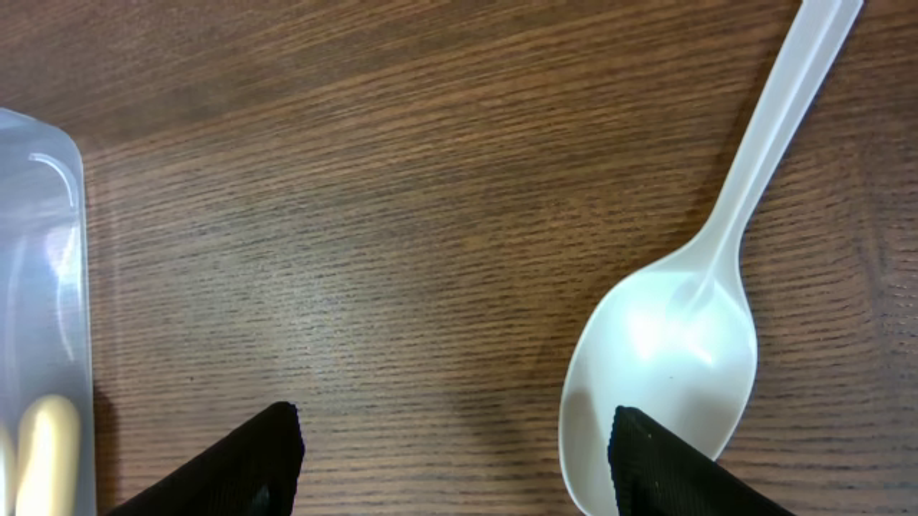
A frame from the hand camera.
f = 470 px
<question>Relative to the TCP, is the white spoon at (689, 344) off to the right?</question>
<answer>Yes</answer>
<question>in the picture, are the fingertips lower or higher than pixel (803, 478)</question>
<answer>Higher</answer>
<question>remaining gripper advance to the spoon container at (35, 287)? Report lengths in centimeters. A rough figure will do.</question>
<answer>8 centimeters</answer>
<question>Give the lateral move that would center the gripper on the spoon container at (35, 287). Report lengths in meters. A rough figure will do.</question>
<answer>Left 0.15 meters</answer>
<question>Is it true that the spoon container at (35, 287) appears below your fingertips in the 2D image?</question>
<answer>No</answer>
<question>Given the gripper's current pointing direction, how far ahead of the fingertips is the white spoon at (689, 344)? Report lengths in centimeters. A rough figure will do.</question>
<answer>2 centimeters</answer>
